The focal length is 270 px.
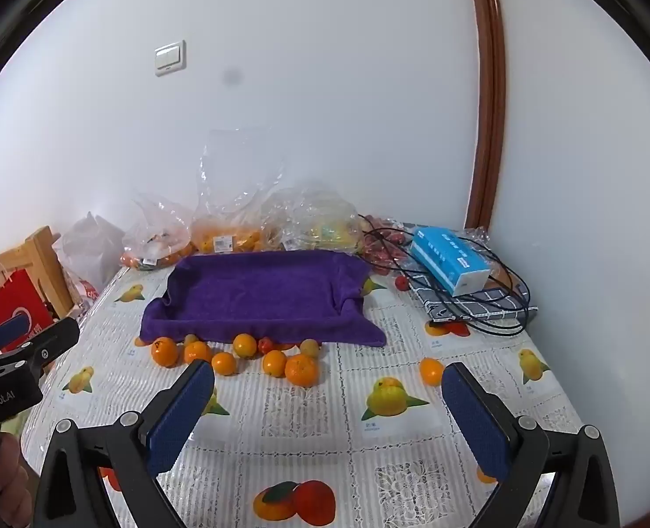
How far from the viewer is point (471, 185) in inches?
25.87

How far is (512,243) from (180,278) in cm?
74.4

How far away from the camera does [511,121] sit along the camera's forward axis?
18.88 inches

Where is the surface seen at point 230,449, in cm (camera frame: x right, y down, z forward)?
(-10.6, 20.3, 23.4)

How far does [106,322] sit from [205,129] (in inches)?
19.64

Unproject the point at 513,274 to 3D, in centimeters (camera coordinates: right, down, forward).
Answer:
(43.5, 1.5, 51.7)

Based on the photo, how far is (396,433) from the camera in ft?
0.83

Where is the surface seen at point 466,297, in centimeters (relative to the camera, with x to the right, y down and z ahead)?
(26.0, 5.8, 44.7)

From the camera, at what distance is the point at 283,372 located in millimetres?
324

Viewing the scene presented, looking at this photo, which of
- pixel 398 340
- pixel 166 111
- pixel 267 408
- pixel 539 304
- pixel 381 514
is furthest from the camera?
pixel 166 111

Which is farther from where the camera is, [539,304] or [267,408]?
[539,304]

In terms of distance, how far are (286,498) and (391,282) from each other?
41.2 centimetres

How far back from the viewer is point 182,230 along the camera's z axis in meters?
0.50

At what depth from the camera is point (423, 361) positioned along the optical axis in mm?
328

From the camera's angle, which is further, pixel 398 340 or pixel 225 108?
pixel 225 108

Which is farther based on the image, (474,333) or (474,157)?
(474,157)

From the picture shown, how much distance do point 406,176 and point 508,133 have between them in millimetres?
304

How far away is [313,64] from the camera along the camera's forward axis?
1.657 feet

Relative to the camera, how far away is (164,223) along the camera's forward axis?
1.605 ft

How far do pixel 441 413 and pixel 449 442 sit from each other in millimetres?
42

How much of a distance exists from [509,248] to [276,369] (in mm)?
595

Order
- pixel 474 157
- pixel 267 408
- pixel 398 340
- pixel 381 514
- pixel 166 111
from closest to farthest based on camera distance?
pixel 381 514, pixel 267 408, pixel 398 340, pixel 166 111, pixel 474 157

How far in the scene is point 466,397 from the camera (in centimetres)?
7.9
